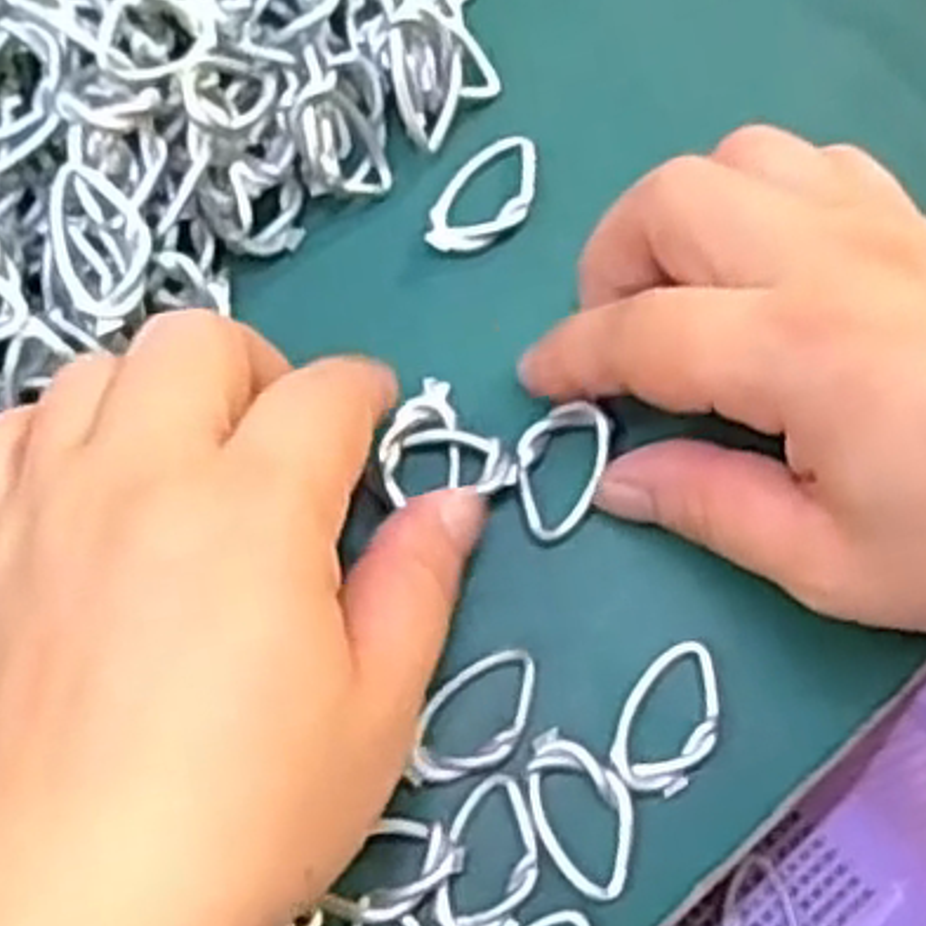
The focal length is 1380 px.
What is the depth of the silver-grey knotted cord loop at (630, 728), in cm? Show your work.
Endpoints: (709, 651), (624, 785)
Real span ≈ 3.2 cm
Apparent span = √((709 − 624)² + (785 − 651)²) = 159 px
Depth = focal length × real span / apparent span = 1380 × 3.2 / 159 = 27.8 cm
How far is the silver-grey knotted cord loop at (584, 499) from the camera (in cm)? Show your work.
Endpoints: (568, 403), (552, 544)
Real span ≈ 3.0 cm
Apparent span = √((568 − 552)² + (544 − 403)²) = 142 px
Depth = focal length × real span / apparent span = 1380 × 3.0 / 142 = 29.2 cm
